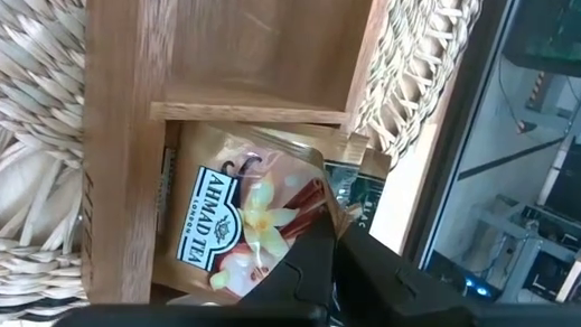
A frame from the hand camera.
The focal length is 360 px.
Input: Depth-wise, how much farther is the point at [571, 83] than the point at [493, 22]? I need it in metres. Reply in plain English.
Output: The point at [571, 83] sits 2.034 m further back.
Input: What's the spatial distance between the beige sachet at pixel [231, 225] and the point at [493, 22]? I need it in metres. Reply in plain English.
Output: Approximately 0.257 m.
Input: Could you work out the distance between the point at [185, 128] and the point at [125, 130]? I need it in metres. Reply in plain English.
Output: ~0.023 m
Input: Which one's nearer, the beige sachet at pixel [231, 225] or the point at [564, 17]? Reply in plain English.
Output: The beige sachet at pixel [231, 225] is closer.
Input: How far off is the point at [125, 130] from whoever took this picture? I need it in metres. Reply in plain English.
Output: It's 0.086 m away.
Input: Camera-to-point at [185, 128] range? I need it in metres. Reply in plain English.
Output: Its depth is about 0.108 m.
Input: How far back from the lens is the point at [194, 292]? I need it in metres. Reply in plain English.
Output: Maybe 0.118 m.
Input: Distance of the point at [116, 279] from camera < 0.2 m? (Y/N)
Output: Y
